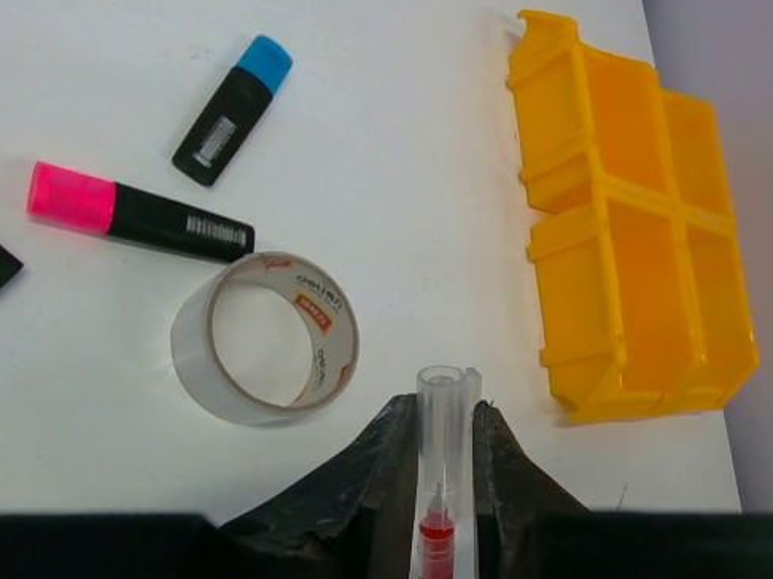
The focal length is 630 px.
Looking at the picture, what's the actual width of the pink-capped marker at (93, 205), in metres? 0.025 m.
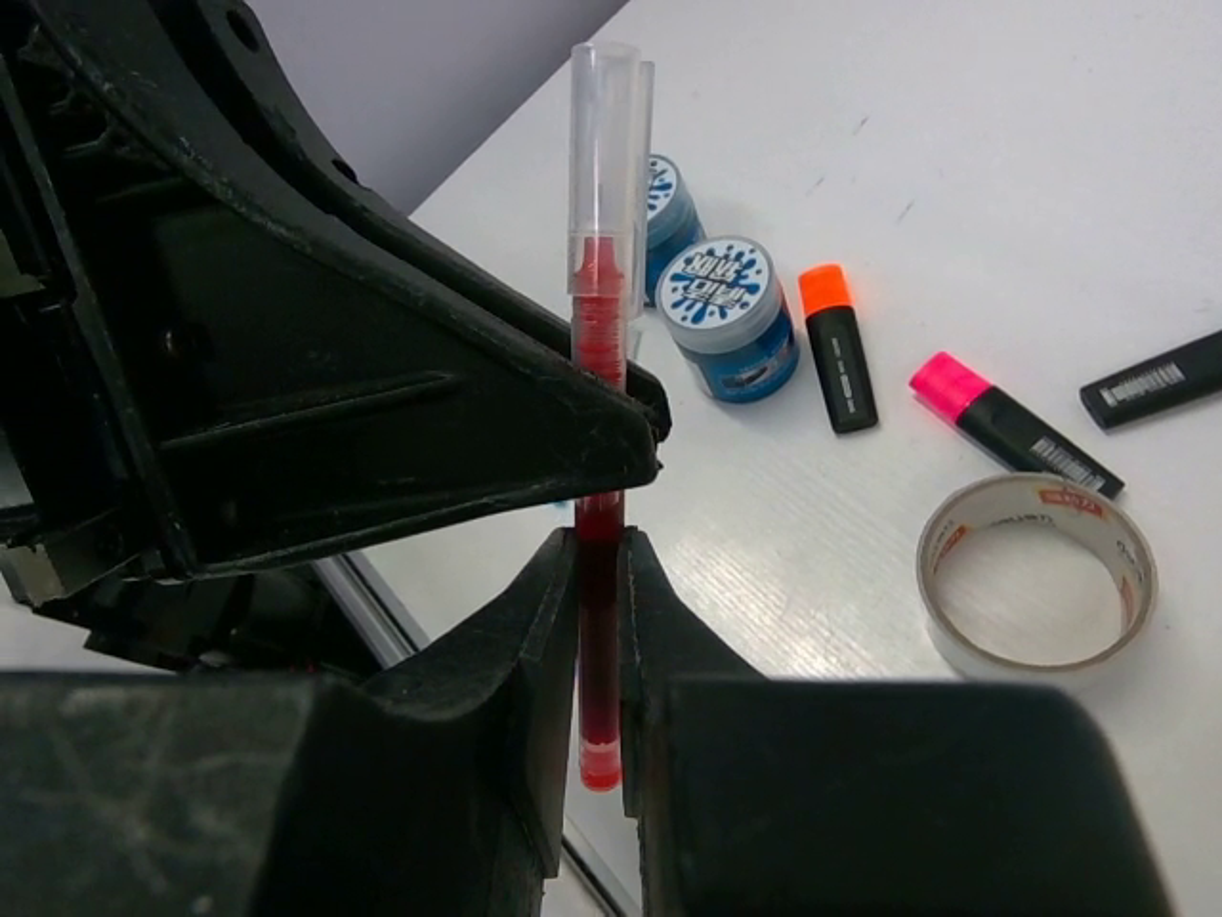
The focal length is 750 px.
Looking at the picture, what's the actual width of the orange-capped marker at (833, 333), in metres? 0.026 m.
